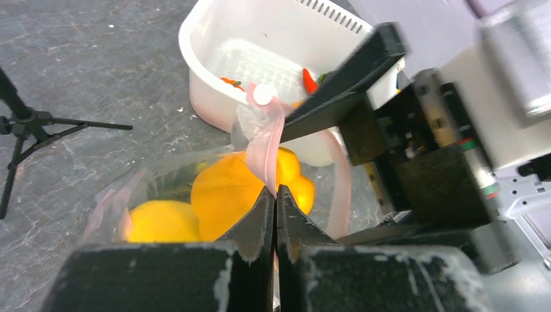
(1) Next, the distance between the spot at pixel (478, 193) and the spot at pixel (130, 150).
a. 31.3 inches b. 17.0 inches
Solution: b
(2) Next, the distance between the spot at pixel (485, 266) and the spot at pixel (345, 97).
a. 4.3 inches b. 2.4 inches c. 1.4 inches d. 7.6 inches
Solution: a
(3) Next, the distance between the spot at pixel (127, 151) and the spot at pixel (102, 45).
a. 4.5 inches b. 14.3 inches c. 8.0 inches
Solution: c
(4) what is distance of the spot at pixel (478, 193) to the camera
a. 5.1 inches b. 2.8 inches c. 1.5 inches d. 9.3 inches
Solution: a
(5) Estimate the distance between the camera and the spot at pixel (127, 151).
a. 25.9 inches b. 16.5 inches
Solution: b
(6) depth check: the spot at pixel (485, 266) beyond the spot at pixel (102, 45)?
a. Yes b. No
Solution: b
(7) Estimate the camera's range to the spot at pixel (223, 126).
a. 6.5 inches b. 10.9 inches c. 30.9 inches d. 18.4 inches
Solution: d
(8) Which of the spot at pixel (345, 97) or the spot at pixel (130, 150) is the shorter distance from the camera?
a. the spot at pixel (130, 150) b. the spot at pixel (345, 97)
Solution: b
